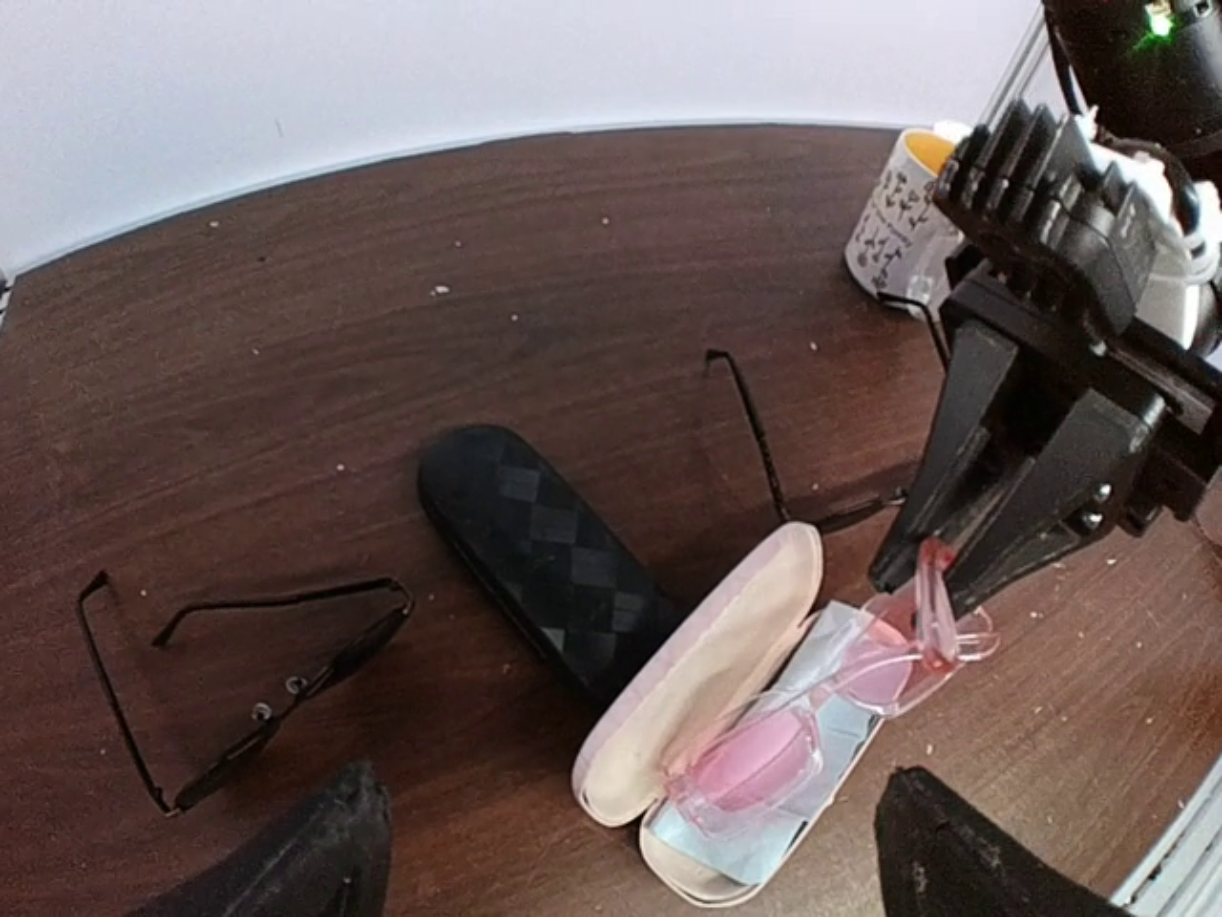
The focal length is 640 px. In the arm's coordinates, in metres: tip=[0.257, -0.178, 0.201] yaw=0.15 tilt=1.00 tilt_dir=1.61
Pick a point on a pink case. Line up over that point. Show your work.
Pink case: at (736, 640)
Spot straight below the gripper: (562, 830)
Offset right in the image ~ 0.072 m
Offset up in the image ~ 0.083 m
Image right, in the arm's axes = (cos(yaw), sin(yaw)) = (cos(0.15), sin(0.15)) = (0.989, 0.149)
Image up, in the arm's axes = (-sin(yaw), cos(yaw)) = (-0.149, 0.989)
Move = offset right * image right + offset up * image up = 0.072 * (0.989, 0.149) + 0.083 * (-0.149, 0.989) = (0.059, 0.093) m
Target = tip + move = (0.257, -0.178) + (0.059, 0.093) = (0.316, -0.085) m
Length of the move = sqrt(0.059**2 + 0.093**2) = 0.110 m
Lined up to begin with (within 0.02 m)? 0.110 >= 0.02, so no
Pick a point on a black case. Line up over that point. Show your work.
Black case: at (566, 581)
Spot straight below the gripper: (562, 830)
Offset right in the image ~ -0.005 m
Offset up in the image ~ 0.104 m
Image right, in the arm's axes = (cos(yaw), sin(yaw)) = (cos(0.15), sin(0.15)) = (0.989, 0.149)
Image up, in the arm's axes = (-sin(yaw), cos(yaw)) = (-0.149, 0.989)
Move = offset right * image right + offset up * image up = -0.005 * (0.989, 0.149) + 0.104 * (-0.149, 0.989) = (-0.020, 0.102) m
Target = tip + move = (0.257, -0.178) + (-0.020, 0.102) = (0.237, -0.076) m
Length of the move = sqrt((-0.020)**2 + 0.102**2) = 0.104 m
Lined up to begin with (within 0.02 m)? 0.104 >= 0.02, so no
